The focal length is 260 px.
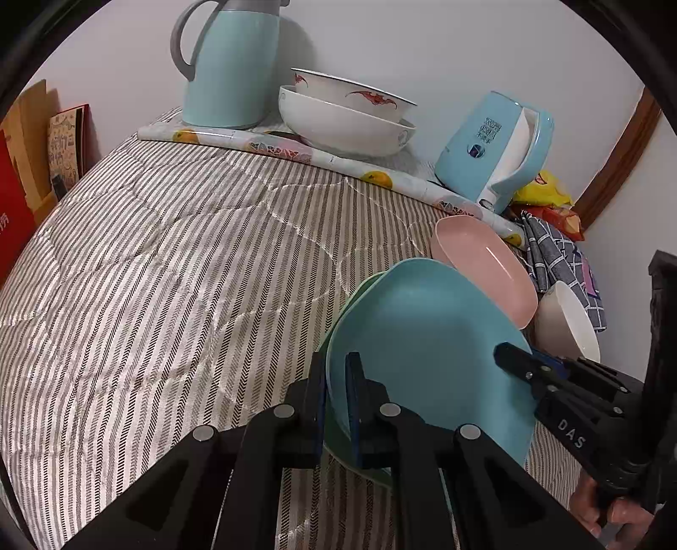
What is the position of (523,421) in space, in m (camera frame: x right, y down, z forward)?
(0.123, 0.082, 0.120)

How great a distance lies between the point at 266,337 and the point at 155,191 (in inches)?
7.42

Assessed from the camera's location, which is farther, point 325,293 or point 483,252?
point 483,252

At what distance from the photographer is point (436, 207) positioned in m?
0.319

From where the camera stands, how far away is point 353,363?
0.105 m

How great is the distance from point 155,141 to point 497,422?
1.512 ft

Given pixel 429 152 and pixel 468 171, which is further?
pixel 429 152

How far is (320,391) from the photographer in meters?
0.087

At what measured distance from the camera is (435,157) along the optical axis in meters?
0.440

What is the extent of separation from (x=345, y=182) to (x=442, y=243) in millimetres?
132

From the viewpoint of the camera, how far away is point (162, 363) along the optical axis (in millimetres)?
126

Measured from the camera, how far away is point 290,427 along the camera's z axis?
7.1 centimetres

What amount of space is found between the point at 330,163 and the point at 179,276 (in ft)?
0.686

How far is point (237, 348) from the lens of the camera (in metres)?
0.148

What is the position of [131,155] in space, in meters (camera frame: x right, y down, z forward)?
(-0.254, -0.174, 0.215)

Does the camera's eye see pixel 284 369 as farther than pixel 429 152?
No

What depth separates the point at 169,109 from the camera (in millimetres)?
306
